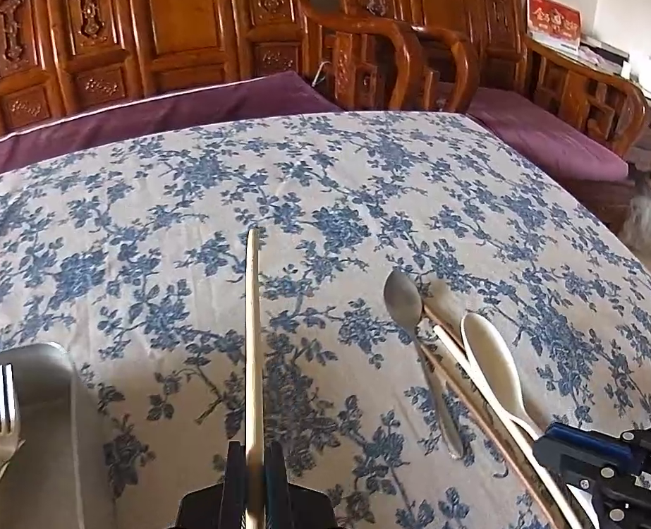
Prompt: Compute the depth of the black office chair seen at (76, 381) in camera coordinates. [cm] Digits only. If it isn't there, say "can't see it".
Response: can't see it

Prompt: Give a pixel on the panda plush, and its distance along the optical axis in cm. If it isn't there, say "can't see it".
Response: can't see it

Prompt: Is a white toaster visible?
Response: Nope

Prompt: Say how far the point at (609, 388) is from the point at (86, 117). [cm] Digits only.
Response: 113.7

